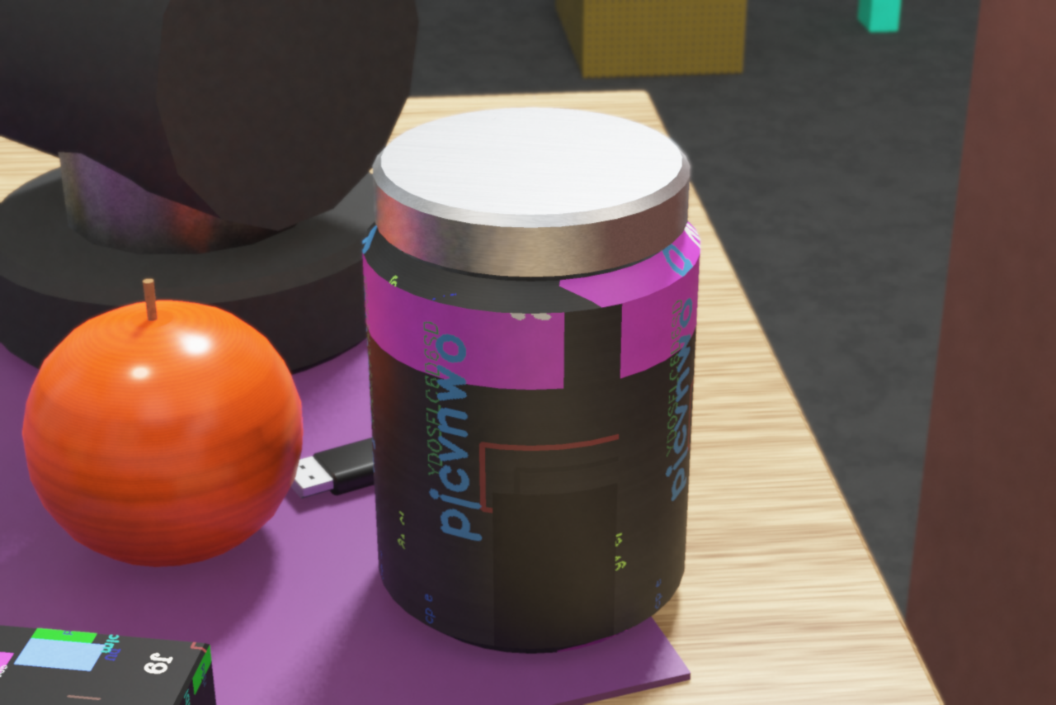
How wide must the gripper open to fit around the jar? Reply in plain English.

Approximately 7.3 cm.

Give me the longest visible dimension of the jar. Reply in plain English.

Roughly 12.7 cm.

What is the distance between the camera and the jar? Reply in plain English.

35.5 cm, roughly.

